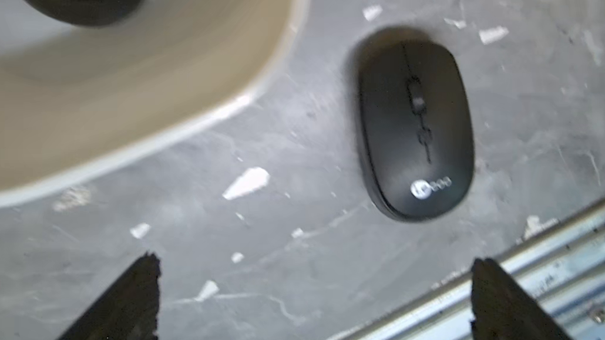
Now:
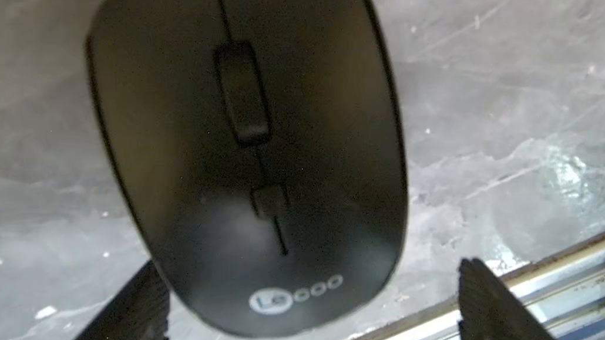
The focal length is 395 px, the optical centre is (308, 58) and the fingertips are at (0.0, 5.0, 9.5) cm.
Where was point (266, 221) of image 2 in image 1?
[423, 145]
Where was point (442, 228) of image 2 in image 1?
[500, 189]
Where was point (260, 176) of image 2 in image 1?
[421, 127]
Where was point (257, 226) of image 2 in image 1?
[419, 147]
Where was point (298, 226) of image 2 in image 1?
[434, 150]
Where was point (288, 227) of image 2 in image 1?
[431, 149]
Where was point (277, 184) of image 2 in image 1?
[427, 129]
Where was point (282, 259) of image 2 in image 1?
[428, 165]
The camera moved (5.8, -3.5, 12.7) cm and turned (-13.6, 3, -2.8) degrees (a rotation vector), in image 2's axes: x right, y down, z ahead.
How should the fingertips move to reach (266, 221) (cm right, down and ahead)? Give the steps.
Same point in image 1: (423, 145)
Lens distortion: small
Corrected for the turn = (423, 145) rotated by (13.6, -3, 2.8) degrees = (396, 54)
Parallax in y = 54 - 221 = -167 px
Pixels from centre = 54 - 58 = -4 px
Depth = (focal length * move down - pixels from centre * move ahead) / parallax = (395 * (-3.5) - (-4) * 12.7) / (-167) = (-1382.5 - (-50.8)) / (-167) = -1331.7 / (-167) = 8.0 cm
Right of the camera: about -0.9 cm
Down from the camera: about 3.1 cm
Offset = (right, down, depth) - fingertips = (-0.9, 3.1, 8.0) - (0.0, 5.0, 9.5) = (-0.9, -1.9, -1.5) cm
If I closed now, would that point be between the fingertips? no
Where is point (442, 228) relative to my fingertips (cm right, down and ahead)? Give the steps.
Same point in image 1: (500, 189)
Lens distortion: small
Corrected for the turn = (500, 189) rotated by (13.6, -3, 2.8) degrees = (462, 97)
Parallax in y = 97 - 228 = -131 px
Pixels from centre = 97 - 58 = 39 px
Depth = (focal length * move down - pixels from centre * move ahead) / parallax = (395 * (-3.5) - 39 * 12.7) / (-131) = (-1382.5 - 495.3) / (-131) = -1877.8 / (-131) = 14.3 cm
Right of the camera: about 4.9 cm
Down from the camera: about 5.8 cm
Offset = (right, down, depth) - fingertips = (4.9, 5.8, 14.3) - (0.0, 5.0, 9.5) = (4.9, 0.8, 4.8) cm
If I closed now, would that point be between the fingertips? no
